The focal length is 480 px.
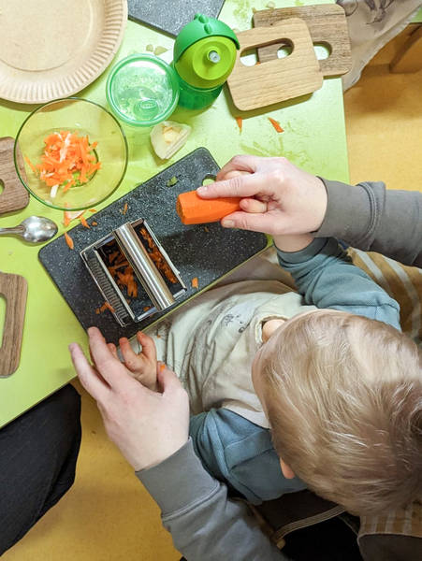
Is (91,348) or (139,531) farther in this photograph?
(139,531)

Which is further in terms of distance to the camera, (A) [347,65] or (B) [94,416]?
(B) [94,416]

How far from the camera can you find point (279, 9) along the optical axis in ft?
2.52

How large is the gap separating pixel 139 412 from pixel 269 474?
0.22m

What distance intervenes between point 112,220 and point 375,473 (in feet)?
1.68

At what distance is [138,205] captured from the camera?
766 millimetres

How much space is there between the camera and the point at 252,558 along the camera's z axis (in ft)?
2.25

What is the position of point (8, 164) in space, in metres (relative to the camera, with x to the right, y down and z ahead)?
(-0.30, -0.18, 0.72)

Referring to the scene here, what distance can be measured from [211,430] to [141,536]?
67 cm

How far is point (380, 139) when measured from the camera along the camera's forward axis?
145 centimetres

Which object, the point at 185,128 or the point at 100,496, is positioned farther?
the point at 100,496

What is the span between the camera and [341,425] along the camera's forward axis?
0.53 metres

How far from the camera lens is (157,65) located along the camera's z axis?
74 centimetres

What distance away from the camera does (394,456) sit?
1.72 feet

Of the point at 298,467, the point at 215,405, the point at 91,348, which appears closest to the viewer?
the point at 298,467

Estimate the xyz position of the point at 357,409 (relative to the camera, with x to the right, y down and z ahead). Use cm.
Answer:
(16, 14, 53)

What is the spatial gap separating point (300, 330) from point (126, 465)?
2.78ft

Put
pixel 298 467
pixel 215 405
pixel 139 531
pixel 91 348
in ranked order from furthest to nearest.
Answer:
pixel 139 531
pixel 215 405
pixel 91 348
pixel 298 467

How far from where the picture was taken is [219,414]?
77 centimetres

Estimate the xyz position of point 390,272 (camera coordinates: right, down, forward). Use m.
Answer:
(0.34, -0.01, 0.90)

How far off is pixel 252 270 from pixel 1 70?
21.2 inches

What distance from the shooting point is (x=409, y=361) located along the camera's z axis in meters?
0.55

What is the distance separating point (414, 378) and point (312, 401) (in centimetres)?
12
